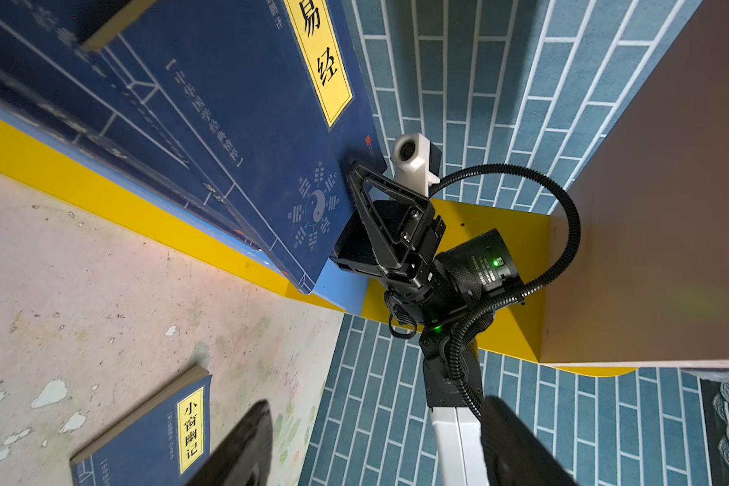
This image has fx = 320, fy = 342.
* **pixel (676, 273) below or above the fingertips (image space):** Above.
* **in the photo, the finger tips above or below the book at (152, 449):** Above.
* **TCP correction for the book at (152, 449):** 8.8 inches to the left, then 9.6 inches down.
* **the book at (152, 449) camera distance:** 12.7 inches.
